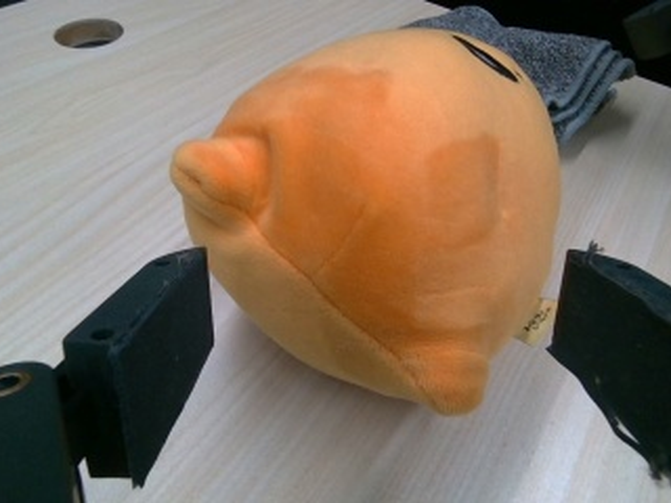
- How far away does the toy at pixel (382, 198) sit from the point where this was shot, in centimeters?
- 9.1 centimeters from the camera.
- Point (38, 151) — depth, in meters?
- 0.261 meters or so.
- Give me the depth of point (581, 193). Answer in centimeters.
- Roughly 26.6 centimeters.
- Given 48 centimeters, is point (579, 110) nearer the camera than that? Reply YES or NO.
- YES
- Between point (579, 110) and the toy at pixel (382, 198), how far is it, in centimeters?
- Just about 25.3 centimeters.
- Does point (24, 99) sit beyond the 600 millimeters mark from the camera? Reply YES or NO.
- NO
